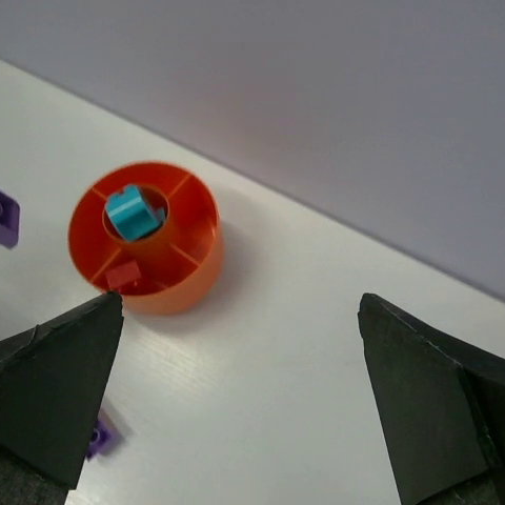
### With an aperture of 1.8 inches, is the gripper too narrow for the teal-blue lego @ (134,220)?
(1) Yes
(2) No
2

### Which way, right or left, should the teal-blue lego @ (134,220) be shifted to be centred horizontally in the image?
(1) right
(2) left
1

